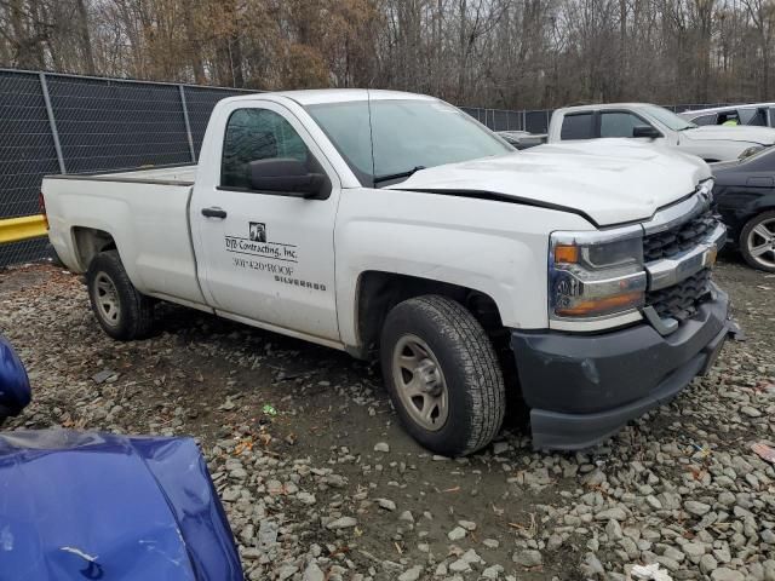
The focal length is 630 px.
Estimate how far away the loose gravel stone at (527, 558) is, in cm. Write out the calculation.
Edge pixels: (512, 558), (542, 558)
Actual span ≈ 11.9 cm
Apparent span = 542 - 512 = 30 px
Distance = focal length × actual span / apparent span = 630 × 11.9 / 30 = 249.9 cm
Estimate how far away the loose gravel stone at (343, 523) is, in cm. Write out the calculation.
Edge pixels: (326, 526), (356, 520)
Actual span ≈ 13.6 cm
Apparent span = √((356 - 326)² + (526 - 520)²) = 31 px
Distance = focal length × actual span / apparent span = 630 × 13.6 / 31 = 276.4 cm
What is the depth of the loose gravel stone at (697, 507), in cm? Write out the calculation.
Edge pixels: (684, 502), (709, 511)
Actual span ≈ 11.5 cm
Apparent span = √((709 - 684)² + (511 - 502)²) = 27 px
Distance = focal length × actual span / apparent span = 630 × 11.5 / 27 = 268.3 cm
